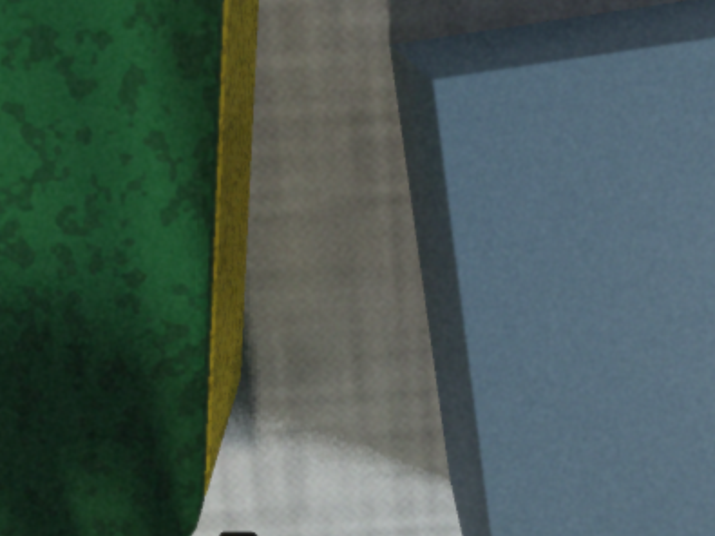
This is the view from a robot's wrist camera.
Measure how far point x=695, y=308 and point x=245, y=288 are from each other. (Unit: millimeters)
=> Roughly 77 millimeters
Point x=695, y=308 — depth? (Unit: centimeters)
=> Roughly 6.2 centimeters
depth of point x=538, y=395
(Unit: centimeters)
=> Roughly 6.4 centimeters
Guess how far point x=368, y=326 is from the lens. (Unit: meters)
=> Roughly 0.130 meters
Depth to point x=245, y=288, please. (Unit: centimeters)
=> Roughly 12.9 centimeters
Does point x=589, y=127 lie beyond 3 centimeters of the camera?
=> Yes
